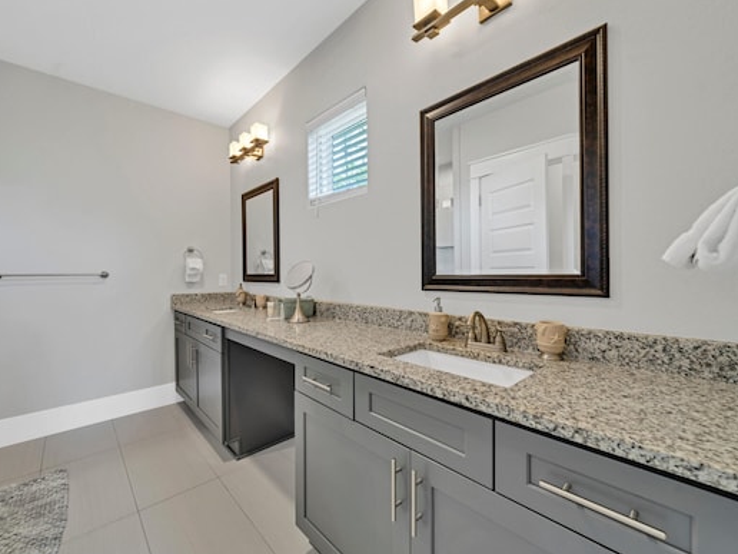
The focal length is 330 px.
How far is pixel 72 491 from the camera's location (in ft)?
5.54

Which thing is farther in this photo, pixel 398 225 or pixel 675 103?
pixel 398 225

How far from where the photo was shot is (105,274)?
254 cm

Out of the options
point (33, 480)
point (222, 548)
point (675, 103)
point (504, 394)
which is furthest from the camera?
point (33, 480)

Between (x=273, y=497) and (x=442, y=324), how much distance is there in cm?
125

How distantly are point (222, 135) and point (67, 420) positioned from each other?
8.87ft

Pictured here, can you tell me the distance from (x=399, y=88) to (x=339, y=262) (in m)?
0.99

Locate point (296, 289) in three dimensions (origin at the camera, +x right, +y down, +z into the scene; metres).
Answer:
(-0.49, 0.08, 2.20)

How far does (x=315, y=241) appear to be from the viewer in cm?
224

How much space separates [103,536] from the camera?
1.42 metres

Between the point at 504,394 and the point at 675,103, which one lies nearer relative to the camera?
the point at 504,394

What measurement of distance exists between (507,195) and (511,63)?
49 cm

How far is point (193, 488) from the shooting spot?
1736 millimetres

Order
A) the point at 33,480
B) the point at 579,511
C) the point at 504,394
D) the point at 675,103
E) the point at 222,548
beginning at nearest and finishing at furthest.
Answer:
the point at 579,511
the point at 504,394
the point at 675,103
the point at 222,548
the point at 33,480

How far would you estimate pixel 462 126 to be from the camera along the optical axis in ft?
4.69

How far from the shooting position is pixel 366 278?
187cm

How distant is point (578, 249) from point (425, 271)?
609mm

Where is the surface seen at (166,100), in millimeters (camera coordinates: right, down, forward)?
(-1704, -1475, 2727)

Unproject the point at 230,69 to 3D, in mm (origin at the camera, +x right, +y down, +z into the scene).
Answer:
(-999, -1491, 2358)

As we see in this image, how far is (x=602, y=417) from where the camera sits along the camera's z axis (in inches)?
26.5

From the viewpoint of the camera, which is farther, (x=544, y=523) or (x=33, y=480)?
(x=33, y=480)

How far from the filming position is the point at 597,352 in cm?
109

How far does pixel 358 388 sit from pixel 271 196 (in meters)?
2.03
